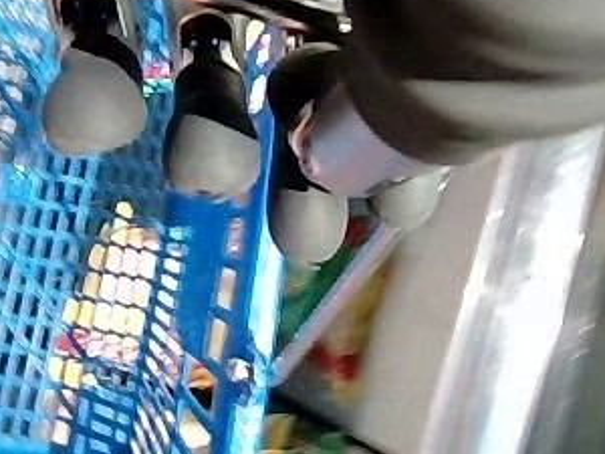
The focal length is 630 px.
Camera-to-pixel x=482, y=101 range, in centimeters? Round it.
=> 7cm
Pick the nearer of pixel x=370, y=101 and pixel x=99, y=9.
=> Pixel x=370, y=101
Tell me the distance from the viewpoint to pixel x=327, y=144. Use centimeters. Round it.
=> 10cm
depth check: pixel x=249, y=5 beyond pixel x=376, y=9? (Y/N)
=> Y
Tell me how far it is between pixel x=99, y=9 and pixel x=388, y=29. Use centimeters. Round it.
=> 7cm
Determine the distance from pixel x=482, y=101 to pixel x=327, y=144. Use centimeters. Round it.
=> 4cm
How far is pixel x=388, y=29 from where the picture was taken, in centimeters? Round it.
=> 7cm
